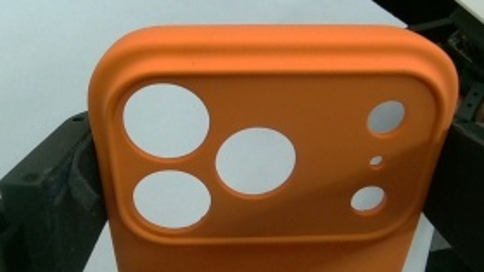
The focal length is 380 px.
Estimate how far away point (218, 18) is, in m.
0.39
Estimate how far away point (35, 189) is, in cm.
5.9
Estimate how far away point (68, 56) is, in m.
0.31
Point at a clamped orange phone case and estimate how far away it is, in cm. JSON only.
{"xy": [244, 141], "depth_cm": 32.3}
